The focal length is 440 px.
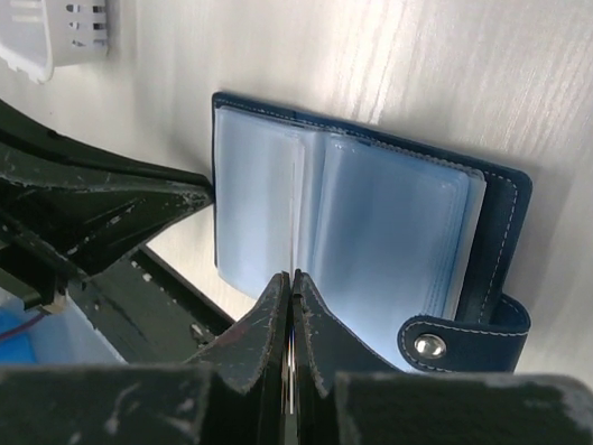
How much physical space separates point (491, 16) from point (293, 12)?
82 mm

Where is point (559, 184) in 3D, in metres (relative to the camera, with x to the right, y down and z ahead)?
(0.080, -0.012, 0.131)

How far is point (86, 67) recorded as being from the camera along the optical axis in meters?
0.313

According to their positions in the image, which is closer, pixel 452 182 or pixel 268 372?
pixel 268 372

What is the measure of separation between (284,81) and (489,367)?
5.50 inches

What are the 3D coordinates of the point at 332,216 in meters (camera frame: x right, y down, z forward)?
(0.015, -0.002, 0.181)

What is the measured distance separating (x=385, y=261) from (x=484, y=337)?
51 millimetres

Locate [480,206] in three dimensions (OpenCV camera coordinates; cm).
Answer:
(5.9, -0.5, 14.1)

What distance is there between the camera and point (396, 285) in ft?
0.545

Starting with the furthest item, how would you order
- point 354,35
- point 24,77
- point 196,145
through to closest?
point 24,77 → point 196,145 → point 354,35

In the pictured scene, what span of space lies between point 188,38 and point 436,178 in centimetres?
15.8

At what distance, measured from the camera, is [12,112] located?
0.671ft

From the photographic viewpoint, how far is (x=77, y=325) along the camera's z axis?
47.4 cm

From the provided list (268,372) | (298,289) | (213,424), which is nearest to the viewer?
(213,424)

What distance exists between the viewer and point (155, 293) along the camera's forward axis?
0.333m

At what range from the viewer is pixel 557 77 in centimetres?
12.4

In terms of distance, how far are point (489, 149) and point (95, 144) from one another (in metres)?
0.294

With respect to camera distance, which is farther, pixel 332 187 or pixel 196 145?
pixel 196 145

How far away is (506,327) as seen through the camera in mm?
125

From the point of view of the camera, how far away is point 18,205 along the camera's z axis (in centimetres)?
20.1

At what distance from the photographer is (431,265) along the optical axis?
153mm

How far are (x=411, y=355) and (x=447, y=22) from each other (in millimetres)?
107

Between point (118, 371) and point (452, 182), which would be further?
point (452, 182)
